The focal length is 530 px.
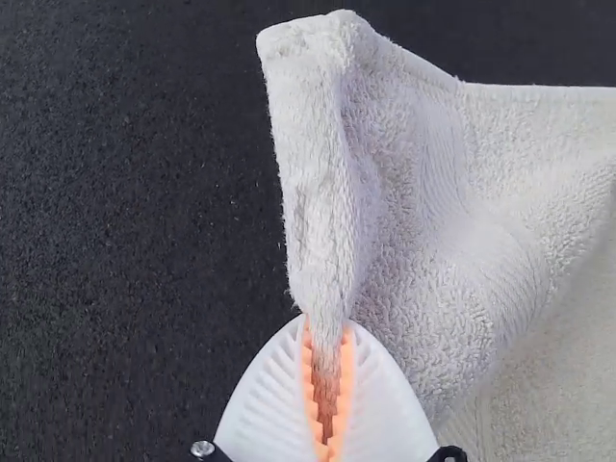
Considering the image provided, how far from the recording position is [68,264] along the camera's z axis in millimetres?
163

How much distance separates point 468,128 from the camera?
15.9cm

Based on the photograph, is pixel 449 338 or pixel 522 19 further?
pixel 522 19

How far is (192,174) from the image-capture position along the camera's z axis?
0.18m

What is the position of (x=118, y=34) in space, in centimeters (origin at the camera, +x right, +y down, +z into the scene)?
(-9.0, -8.7, 19.1)

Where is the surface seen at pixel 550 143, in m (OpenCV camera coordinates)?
(0.072, -0.032, 0.160)

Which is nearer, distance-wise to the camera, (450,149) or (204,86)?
(450,149)

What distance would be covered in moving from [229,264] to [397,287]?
5.9cm

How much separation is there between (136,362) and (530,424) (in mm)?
124

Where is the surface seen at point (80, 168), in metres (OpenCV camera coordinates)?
(-0.092, -0.026, 0.173)

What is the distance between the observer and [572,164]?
15.7 centimetres

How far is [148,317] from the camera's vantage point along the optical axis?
162 millimetres

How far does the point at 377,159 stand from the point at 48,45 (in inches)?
6.15

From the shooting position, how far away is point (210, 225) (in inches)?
6.79

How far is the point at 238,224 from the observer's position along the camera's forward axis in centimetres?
17.4

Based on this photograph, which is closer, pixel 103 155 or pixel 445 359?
pixel 445 359

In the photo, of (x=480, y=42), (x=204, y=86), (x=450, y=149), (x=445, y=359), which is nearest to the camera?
(x=445, y=359)

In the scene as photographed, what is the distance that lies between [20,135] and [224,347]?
0.12m

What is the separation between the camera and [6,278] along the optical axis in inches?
6.20

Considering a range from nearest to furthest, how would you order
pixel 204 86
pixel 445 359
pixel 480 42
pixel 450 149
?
pixel 445 359 → pixel 450 149 → pixel 204 86 → pixel 480 42

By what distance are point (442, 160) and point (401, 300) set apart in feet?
0.15

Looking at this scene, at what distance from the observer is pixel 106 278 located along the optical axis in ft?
0.54

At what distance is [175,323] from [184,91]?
0.09 m
